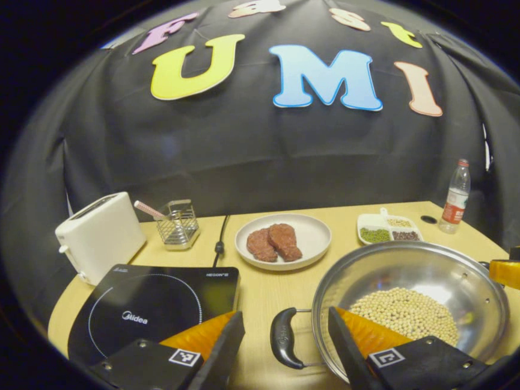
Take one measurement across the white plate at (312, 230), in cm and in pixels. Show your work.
Real span ≈ 20.7 cm
Edges: (235, 242), (329, 242)
Apparent span = 329 - 235 = 94 px
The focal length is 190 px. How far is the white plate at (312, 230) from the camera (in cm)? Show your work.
Distance from the camera = focal length * real span / apparent span = 190 * 20.7 / 94 = 41.8 cm
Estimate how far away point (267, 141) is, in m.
0.52
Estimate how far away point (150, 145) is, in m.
0.47
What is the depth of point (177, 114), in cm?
43.3
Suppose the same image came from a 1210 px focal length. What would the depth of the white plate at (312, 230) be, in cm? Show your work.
Distance from the camera = focal length * real span / apparent span = 1210 * 20.7 / 94 = 266.5 cm
